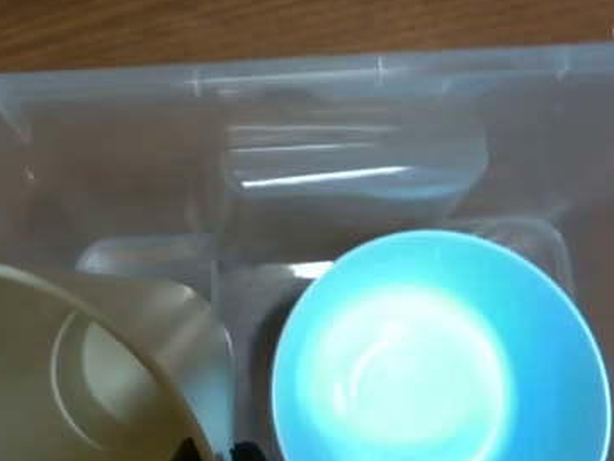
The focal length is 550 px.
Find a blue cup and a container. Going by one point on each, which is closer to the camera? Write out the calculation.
Blue cup: at (441, 393), depth: about 23.0 cm
Container: at (203, 176), depth: about 18.8 cm
Depths: 18.8 < 23.0
Closer to the camera: container
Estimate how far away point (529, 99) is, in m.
0.16
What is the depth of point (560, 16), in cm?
30.1
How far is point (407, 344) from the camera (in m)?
0.23
